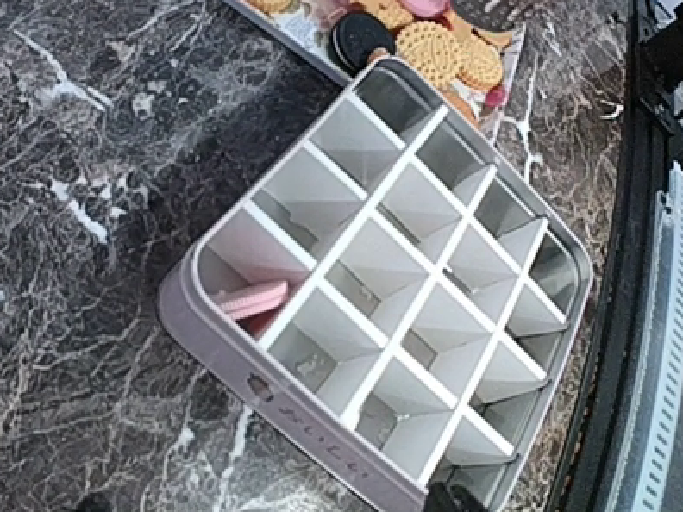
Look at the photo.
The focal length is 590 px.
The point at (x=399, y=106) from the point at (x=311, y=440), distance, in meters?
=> 0.192 meters
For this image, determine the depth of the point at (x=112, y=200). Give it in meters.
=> 0.265 meters
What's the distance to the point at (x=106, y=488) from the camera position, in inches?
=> 8.8 inches
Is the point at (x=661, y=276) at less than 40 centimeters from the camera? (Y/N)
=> N
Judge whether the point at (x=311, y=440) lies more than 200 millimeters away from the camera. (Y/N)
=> Y
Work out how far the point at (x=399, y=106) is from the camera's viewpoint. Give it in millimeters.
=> 337 millimeters
